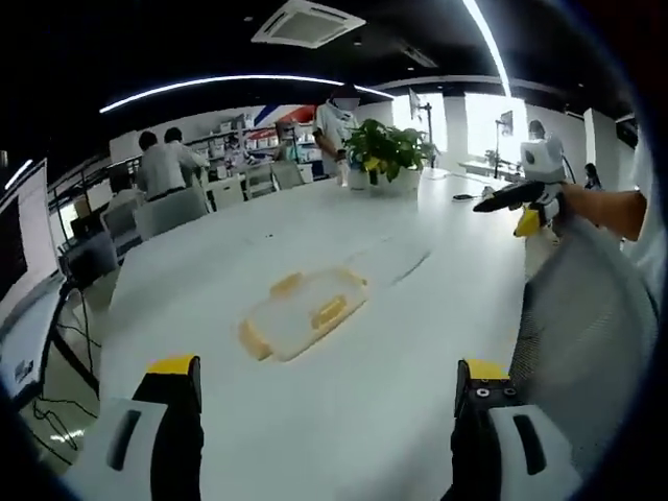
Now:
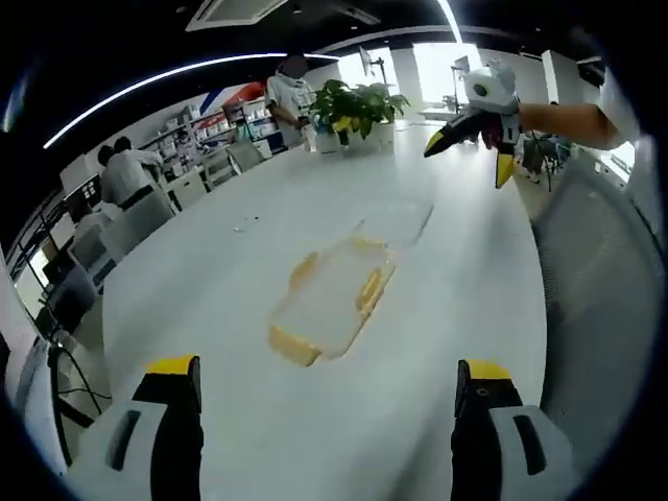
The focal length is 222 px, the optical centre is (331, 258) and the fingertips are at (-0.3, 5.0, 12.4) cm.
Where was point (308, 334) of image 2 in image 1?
[269, 336]
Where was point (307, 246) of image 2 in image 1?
[297, 267]
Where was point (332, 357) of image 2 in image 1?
[281, 359]
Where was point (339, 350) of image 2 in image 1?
[288, 355]
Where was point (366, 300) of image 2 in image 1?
[324, 321]
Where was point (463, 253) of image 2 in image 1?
[437, 303]
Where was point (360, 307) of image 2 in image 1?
[316, 326]
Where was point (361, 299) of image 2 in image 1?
[318, 319]
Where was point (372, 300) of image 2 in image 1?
[329, 322]
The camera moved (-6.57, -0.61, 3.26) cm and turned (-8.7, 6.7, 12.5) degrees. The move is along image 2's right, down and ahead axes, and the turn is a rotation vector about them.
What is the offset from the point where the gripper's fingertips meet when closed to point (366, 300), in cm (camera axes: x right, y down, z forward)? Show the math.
Match in image 1: (324, 321)
Lens distortion: small
With the camera's turn undone = (324, 321) rotated by (8.7, -6.7, -12.5) degrees = (309, 289)
Parallax in x = 309 − 366 = -57 px
Pixels from centre = 309 − 331 = -22 px
Depth = (focal length × move right − pixels from centre × move ahead) / parallax = (222 × (-6.57) − (-22) × 3.26) / (-57) = (-1458.54 − (-71.72)) / (-57) = -1386.82 / (-57) = 24.3 cm
Right of the camera ≈ 4.0 cm
Down from the camera ≈ 4.7 cm
From the fingertips = (right, down, depth) − fingertips = (4.0, 4.7, 24.3) − (-0.3, 5.0, 12.4) = (4.3, -0.3, 11.9) cm
Between the fingers? no
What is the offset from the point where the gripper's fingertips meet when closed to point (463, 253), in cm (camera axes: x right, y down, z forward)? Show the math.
Match in image 1: (437, 303)
Lens distortion: too large to triangulate
Depth ≈ 28.0 cm
Right of the camera ≈ 19.2 cm
Down from the camera ≈ -0.7 cm
From the fingertips = (right, down, depth) − fingertips = (19.2, -0.7, 28.0) − (-0.3, 5.0, 12.4) = (19.5, -5.7, 15.6) cm
Between the fingers? no
